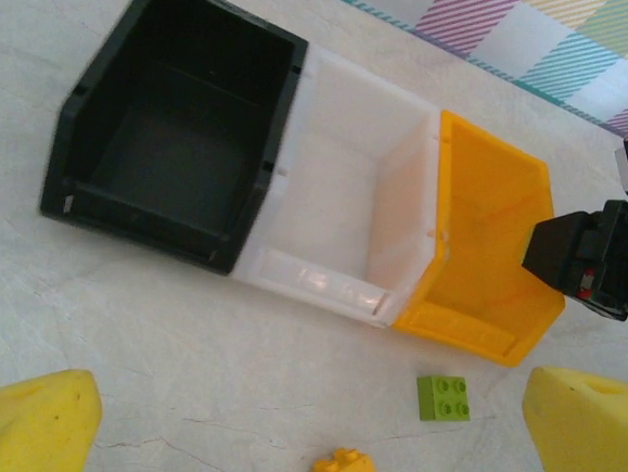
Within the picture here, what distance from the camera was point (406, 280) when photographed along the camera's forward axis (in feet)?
0.97

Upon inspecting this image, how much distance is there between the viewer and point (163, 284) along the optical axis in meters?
0.29

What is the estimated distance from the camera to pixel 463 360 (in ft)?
1.19

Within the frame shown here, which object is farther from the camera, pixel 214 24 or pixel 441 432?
pixel 441 432

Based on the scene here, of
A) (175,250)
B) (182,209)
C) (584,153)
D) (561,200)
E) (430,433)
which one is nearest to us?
(175,250)

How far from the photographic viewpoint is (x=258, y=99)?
14.16 inches

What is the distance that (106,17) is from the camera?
0.35 metres

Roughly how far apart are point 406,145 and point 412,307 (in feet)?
0.48

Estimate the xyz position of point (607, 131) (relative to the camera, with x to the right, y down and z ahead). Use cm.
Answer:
(43.8, -15.5, 63.2)

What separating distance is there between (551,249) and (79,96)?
12.63 inches

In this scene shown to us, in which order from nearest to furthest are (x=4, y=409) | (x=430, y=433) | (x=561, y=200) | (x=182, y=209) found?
1. (x=4, y=409)
2. (x=182, y=209)
3. (x=430, y=433)
4. (x=561, y=200)

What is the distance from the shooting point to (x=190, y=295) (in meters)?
0.29

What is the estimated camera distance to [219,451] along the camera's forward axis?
0.26 meters

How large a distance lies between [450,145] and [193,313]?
0.23 m

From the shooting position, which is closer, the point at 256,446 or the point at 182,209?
the point at 256,446

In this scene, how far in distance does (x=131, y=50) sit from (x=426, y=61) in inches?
14.24

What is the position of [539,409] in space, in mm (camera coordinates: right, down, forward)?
(47, 36, 89)

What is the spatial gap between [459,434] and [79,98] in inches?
13.77

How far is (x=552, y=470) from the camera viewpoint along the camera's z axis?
86 millimetres

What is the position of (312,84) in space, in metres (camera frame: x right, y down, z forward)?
(-0.001, -0.112, 0.311)

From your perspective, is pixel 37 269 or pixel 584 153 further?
pixel 584 153

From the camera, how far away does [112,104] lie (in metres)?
0.27

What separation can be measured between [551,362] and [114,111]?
431 millimetres
